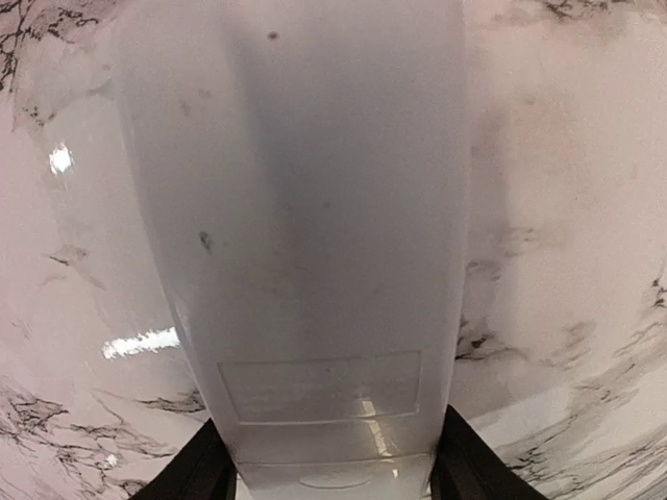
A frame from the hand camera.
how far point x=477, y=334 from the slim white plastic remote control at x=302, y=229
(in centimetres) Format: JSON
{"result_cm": 5.5}
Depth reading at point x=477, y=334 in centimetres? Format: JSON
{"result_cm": 8.2}
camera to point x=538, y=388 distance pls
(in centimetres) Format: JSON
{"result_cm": 9.1}
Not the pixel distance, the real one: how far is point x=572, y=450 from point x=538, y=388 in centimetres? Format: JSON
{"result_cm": 5.8}
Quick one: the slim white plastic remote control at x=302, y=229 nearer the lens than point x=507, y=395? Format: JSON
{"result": true}
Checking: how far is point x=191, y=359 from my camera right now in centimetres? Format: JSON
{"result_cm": 6.5}
